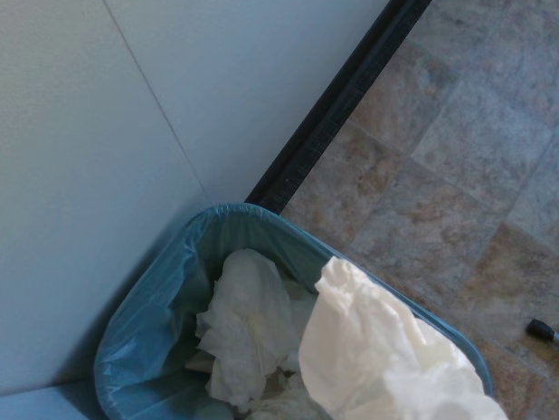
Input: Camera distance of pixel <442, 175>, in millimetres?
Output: 996 millimetres
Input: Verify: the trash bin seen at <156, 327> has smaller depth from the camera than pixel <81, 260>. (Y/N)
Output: N
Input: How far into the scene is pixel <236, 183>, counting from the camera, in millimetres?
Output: 744 millimetres
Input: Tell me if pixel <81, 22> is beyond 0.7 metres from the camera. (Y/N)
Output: N
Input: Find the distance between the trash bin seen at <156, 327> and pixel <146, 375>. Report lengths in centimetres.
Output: 5.6 centimetres
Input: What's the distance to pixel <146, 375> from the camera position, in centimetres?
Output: 60.2 centimetres
